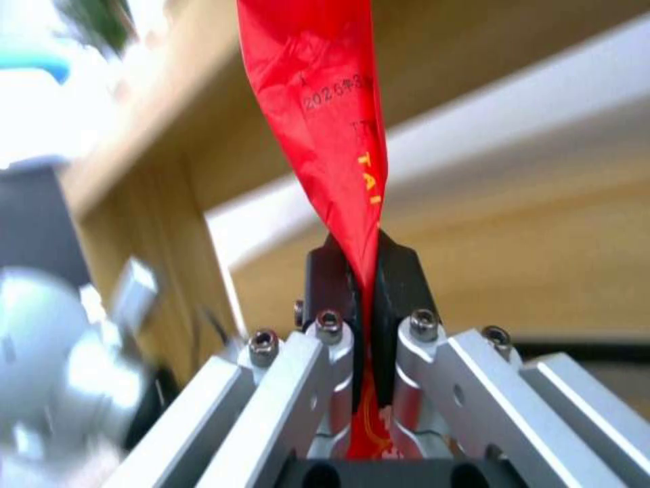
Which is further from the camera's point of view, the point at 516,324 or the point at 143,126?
the point at 143,126

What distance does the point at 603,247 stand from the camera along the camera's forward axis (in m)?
0.243

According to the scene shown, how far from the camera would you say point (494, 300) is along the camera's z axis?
0.299 meters

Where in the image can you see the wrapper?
[325, 122]

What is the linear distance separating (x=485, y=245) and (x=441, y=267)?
45 mm

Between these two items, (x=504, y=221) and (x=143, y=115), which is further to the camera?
(x=143, y=115)

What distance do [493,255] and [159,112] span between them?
475mm

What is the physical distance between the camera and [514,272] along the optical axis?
0.283 m

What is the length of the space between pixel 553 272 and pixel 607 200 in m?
0.054

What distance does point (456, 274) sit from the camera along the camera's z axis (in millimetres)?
315

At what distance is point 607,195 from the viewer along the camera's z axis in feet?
0.770

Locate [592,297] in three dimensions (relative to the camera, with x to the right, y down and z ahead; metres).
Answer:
(0.207, 0.031, 0.254)

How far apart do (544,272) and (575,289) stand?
0.076ft

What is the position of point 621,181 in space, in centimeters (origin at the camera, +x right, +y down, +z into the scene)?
(20.7, -3.3, 22.9)

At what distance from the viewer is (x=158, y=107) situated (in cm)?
49.0

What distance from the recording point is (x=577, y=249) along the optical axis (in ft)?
0.828

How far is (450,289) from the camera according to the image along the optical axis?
0.323 metres

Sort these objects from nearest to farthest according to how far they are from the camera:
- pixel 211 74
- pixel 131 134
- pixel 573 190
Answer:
pixel 573 190
pixel 211 74
pixel 131 134
